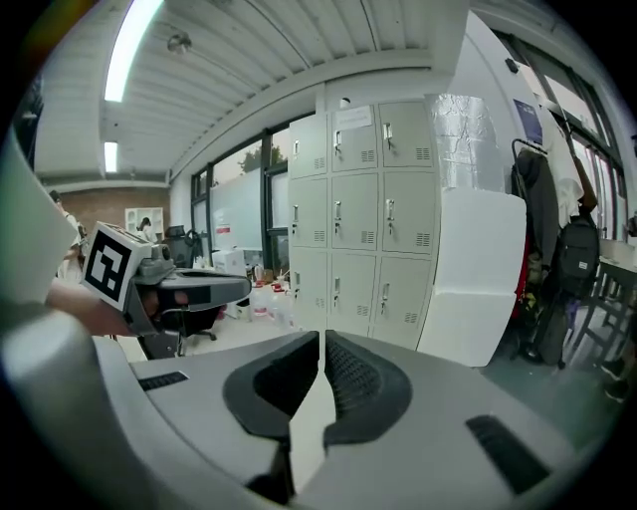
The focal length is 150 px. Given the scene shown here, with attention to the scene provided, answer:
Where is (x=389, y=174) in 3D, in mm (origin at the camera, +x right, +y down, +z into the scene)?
(366, -437, 707)

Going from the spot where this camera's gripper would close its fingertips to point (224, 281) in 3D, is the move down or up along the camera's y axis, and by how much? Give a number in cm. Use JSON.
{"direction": "up", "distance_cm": 2.4}

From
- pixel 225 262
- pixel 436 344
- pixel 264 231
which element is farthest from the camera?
pixel 264 231

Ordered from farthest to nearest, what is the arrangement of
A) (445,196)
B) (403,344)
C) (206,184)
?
(206,184)
(403,344)
(445,196)

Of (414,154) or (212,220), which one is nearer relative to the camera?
(414,154)

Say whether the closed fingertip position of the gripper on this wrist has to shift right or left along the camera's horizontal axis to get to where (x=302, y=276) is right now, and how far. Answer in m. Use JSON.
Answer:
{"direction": "left", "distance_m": 0.127}

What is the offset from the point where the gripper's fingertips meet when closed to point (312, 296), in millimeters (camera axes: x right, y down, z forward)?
(-57, 229, 937)

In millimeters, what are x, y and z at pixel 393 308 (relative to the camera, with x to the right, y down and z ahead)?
(434, 311, 827)

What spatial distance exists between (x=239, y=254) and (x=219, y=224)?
1.400ft

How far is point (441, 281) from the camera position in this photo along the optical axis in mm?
659

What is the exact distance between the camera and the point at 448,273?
0.63 meters

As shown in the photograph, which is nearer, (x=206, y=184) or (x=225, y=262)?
(x=225, y=262)

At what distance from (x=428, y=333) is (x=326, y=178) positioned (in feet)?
3.63

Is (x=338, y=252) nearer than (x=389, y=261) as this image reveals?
No

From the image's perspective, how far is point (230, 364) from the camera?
5.2 cm

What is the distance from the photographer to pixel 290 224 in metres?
1.01

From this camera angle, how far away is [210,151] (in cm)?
211.5

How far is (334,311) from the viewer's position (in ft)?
3.25

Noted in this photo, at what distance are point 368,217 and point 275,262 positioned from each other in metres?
1.61

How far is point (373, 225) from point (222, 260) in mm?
1628

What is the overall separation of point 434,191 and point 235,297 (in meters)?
0.91

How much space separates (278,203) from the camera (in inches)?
75.35

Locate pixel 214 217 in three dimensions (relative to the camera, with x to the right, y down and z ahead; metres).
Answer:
(-1.284, -0.468, 1.565)

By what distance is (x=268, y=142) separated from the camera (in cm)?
179.5

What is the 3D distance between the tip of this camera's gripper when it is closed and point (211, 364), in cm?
7.1

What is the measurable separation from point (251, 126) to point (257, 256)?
6.499 ft

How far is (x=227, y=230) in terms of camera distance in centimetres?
158.5
